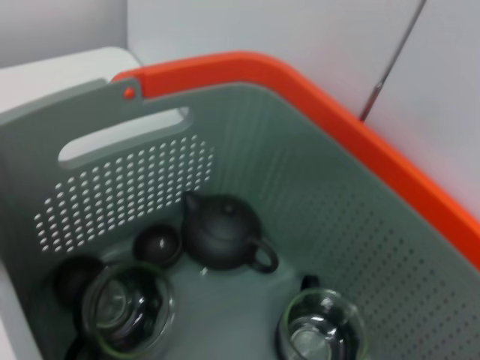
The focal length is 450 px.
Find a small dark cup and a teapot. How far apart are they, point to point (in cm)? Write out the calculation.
Small dark cup: pixel (158, 243), depth ≈ 44.5 cm
Teapot: pixel (223, 232), depth ≈ 44.9 cm
Offset across the image ≈ 6.4 cm
Depth offset = 44.9 − 44.5 = 0.4 cm
Straight-line distance = √(offset across the image² + depth offset²) = √(6.4² + 0.4²) = 6.4 cm
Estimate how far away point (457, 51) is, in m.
0.307
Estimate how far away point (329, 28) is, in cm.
38.6
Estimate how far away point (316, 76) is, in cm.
41.5
